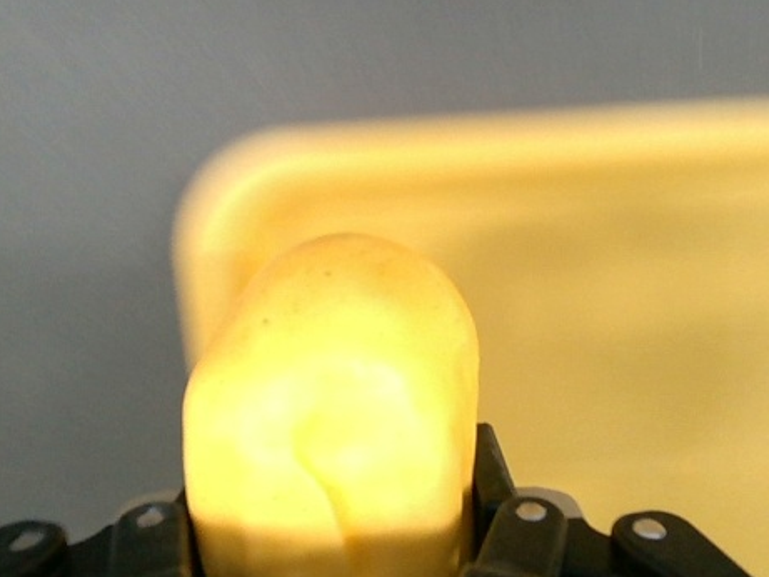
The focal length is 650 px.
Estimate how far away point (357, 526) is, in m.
0.11
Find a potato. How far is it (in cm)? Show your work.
Location: (331, 399)
Edges: (184, 433), (474, 433)
Apparent size = 474 - 184 = 290 px
True size ≈ 5.2 cm
Distance from the camera = focal length * true size / apparent size = 650 * 5.2 / 290 = 11.7 cm
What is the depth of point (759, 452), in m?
0.24
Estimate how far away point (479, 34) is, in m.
0.21
